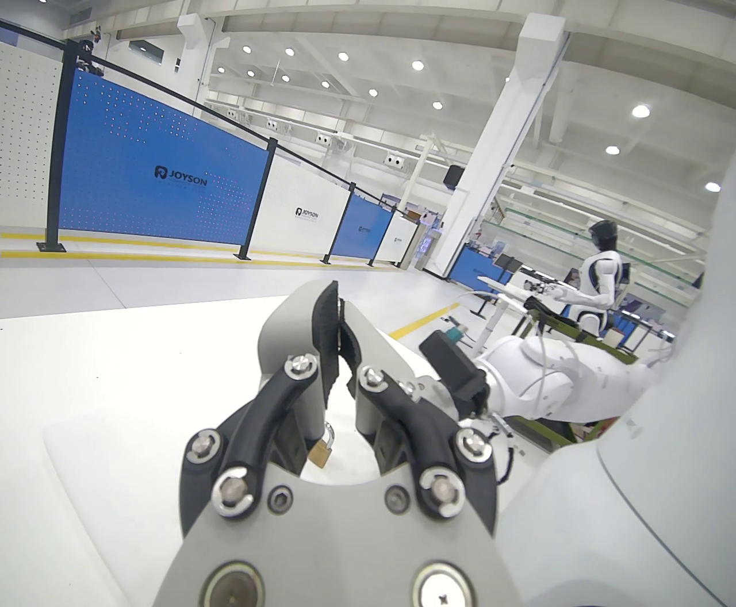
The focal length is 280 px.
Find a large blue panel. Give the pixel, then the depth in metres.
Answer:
(180, 174), 1.962 metres

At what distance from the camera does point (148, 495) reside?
255 millimetres

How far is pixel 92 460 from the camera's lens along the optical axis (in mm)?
260

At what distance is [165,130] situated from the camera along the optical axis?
1.75 metres

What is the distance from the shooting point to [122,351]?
0.40 meters

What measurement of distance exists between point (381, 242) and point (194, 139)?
3.45m

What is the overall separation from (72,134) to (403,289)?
12.352ft

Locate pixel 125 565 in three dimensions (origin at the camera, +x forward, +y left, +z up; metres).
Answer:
(0.200, 0.183, -0.212)

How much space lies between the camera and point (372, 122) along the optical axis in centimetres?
700.7

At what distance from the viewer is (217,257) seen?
7.986ft

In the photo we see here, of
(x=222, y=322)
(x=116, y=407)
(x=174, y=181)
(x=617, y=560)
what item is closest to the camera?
(x=617, y=560)

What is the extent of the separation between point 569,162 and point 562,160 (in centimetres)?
15.2

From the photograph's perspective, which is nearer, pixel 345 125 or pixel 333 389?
pixel 333 389

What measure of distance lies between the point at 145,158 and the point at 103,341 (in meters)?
1.94

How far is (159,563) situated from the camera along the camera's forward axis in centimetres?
21.2

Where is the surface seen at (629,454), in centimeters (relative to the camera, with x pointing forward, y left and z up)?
(20.3, -22.8, -11.9)

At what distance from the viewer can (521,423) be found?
6.337 feet

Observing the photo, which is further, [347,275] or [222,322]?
[347,275]

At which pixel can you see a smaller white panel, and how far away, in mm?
(305, 214), 3214 mm
